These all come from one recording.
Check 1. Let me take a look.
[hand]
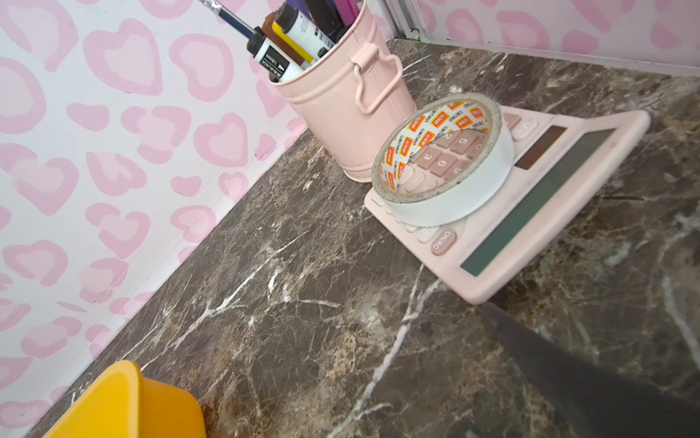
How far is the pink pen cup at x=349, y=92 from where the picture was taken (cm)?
Approx. 22.3 cm.

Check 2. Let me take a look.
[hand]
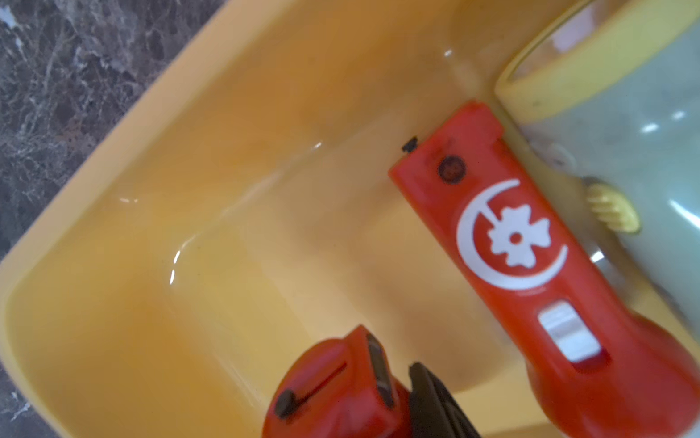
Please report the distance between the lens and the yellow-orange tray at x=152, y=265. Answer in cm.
Approx. 16.2 cm.

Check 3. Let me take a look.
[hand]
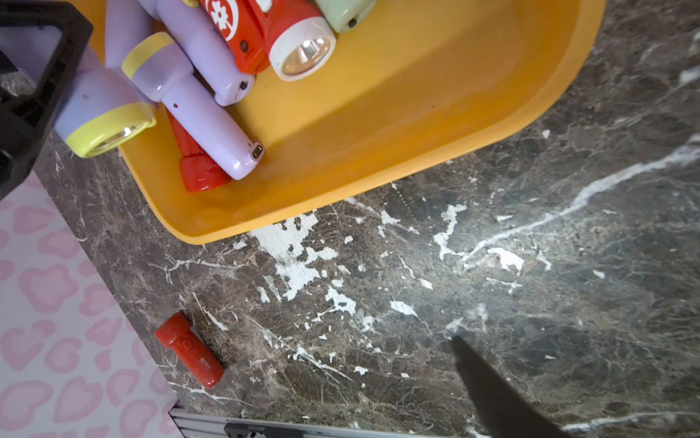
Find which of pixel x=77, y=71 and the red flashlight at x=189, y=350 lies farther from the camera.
The red flashlight at x=189, y=350.

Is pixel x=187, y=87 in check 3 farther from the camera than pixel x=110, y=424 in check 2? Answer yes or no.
Yes.

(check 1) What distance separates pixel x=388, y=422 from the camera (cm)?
Approx. 17.6 cm.

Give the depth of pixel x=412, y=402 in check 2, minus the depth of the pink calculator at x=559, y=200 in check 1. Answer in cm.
-7.3 cm.

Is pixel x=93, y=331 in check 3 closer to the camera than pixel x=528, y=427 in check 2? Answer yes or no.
No.

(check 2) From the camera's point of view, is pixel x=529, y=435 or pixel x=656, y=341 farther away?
Pixel x=529, y=435.

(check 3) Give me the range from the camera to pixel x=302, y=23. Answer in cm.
Approx. 17.6 cm.

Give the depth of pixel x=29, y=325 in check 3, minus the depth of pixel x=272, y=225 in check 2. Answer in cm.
38.9 cm.

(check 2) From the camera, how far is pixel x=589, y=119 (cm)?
Approx. 7.0 cm.

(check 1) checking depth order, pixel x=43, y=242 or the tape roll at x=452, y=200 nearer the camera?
The tape roll at x=452, y=200.

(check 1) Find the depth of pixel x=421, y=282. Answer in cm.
Approx. 21.1 cm.

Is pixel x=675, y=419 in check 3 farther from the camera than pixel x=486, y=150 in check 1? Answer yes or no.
Yes.

